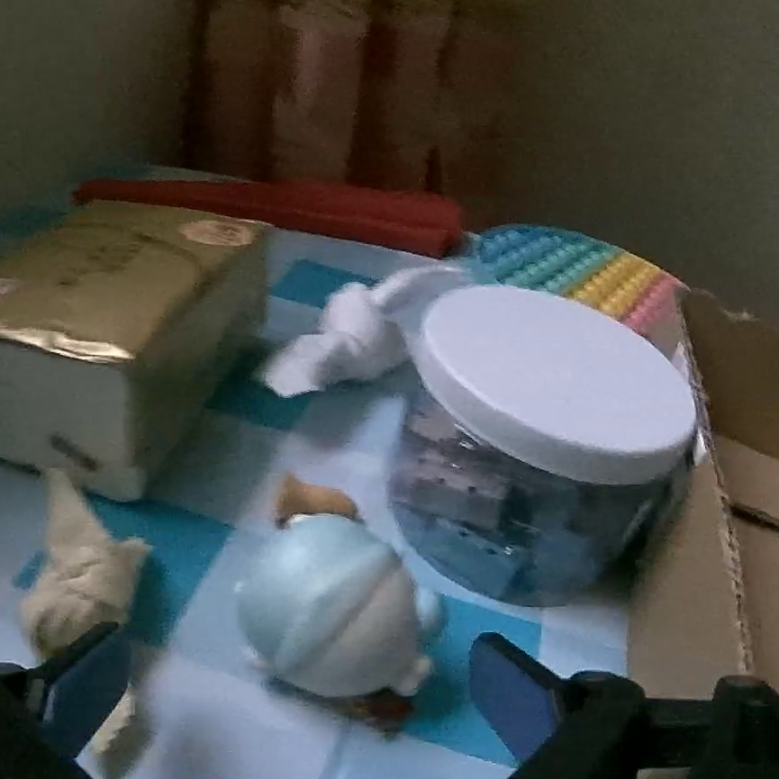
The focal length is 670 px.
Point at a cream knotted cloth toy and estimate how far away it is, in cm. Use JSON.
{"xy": [76, 577], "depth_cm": 17.1}
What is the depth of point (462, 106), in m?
0.723
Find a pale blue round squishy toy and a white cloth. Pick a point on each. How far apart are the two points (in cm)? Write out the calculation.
Pale blue round squishy toy: pixel (324, 613), depth ≈ 15.6 cm
White cloth: pixel (351, 339), depth ≈ 27.6 cm
Gap across the image ≈ 9.2 cm
Depth gap = 27.6 - 15.6 = 12.0 cm
Straight-line distance = sqrt(gap across the image^2 + depth gap^2) = sqrt(9.2^2 + 12.0^2) = 15.1 cm
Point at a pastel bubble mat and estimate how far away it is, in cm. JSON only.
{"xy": [576, 271], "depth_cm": 42.3}
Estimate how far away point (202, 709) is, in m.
0.173
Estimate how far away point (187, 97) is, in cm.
59.5
